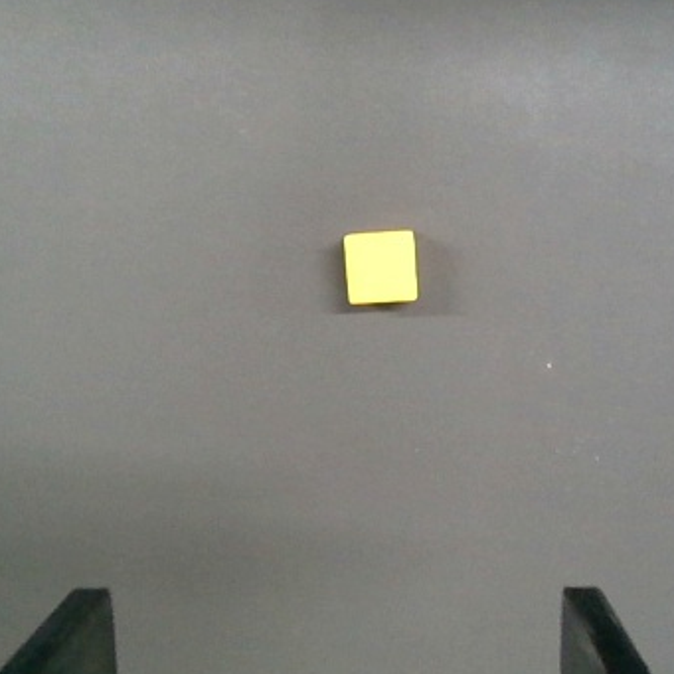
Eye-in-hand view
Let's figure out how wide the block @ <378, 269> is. 5.1 cm
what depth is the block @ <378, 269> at 54.8 cm
